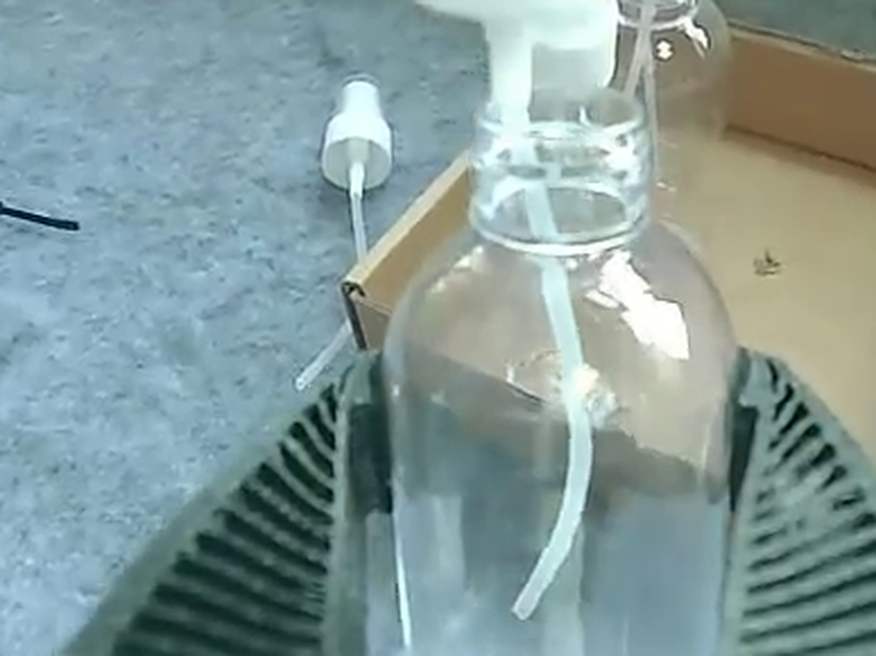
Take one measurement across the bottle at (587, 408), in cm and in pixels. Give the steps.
Real size ≈ 3.8 cm
Opposite edges: (388, 408), (730, 408)
Size in the image = 730 - 388 = 342 px
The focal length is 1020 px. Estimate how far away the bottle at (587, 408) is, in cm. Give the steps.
Depth = focal length · real size / size in the image = 1020 · 3.8 / 342 = 11.3 cm
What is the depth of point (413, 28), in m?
0.415
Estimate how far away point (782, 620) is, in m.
0.086
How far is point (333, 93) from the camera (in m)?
0.383
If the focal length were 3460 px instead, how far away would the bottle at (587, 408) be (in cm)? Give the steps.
Depth = focal length · real size / size in the image = 3460 · 3.8 / 342 = 38.4 cm
